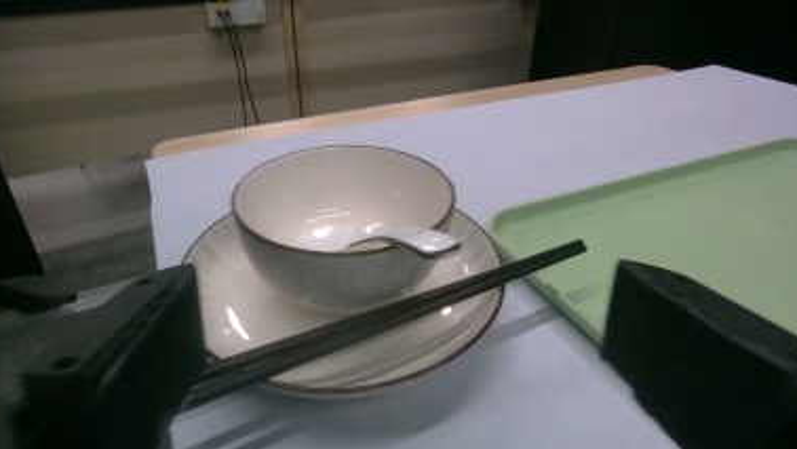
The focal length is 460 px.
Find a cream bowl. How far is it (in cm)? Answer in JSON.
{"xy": [329, 194], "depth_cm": 28.6}
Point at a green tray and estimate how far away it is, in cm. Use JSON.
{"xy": [705, 218], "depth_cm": 34.3}
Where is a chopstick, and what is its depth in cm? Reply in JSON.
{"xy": [232, 374], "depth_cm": 17.9}
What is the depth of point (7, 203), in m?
1.030
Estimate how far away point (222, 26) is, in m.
1.395
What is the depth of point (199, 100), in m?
1.504
